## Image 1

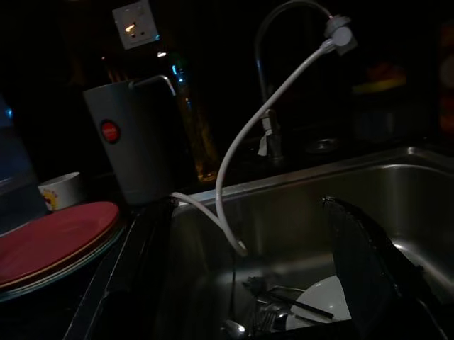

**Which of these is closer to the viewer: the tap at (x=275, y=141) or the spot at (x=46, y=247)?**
The spot at (x=46, y=247)

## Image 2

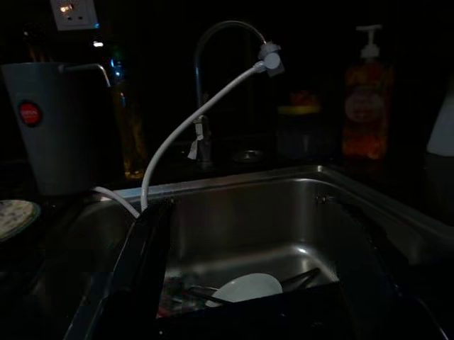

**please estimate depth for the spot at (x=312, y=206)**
0.632 metres

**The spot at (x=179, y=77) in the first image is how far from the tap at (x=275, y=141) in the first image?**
0.237 metres

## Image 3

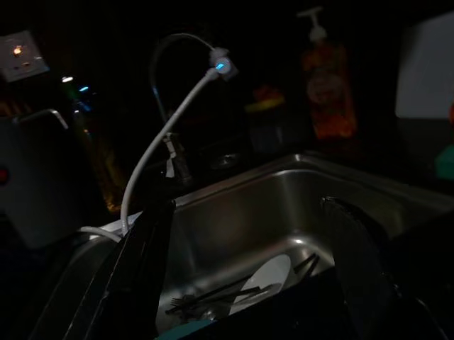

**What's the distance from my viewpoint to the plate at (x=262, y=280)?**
0.559 metres

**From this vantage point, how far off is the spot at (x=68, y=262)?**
0.523 metres

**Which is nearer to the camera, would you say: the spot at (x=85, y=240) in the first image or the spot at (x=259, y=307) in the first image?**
The spot at (x=85, y=240) in the first image

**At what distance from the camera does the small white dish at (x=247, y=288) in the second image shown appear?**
0.546 metres

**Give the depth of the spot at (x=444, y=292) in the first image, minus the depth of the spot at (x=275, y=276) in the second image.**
-0.159 metres

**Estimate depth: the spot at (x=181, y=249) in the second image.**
0.638 metres

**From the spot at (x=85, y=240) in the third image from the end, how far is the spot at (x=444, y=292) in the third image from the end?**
0.576 metres

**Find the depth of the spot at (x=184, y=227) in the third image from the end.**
0.574 metres

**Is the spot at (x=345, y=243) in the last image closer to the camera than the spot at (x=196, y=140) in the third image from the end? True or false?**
True

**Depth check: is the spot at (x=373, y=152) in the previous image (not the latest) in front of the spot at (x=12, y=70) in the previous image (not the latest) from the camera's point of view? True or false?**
False

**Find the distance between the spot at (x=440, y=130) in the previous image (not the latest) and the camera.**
0.635 metres

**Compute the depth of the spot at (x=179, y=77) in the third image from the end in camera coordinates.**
0.585 metres

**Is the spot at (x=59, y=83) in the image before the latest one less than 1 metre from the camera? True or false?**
True

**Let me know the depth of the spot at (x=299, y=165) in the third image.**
0.648 metres

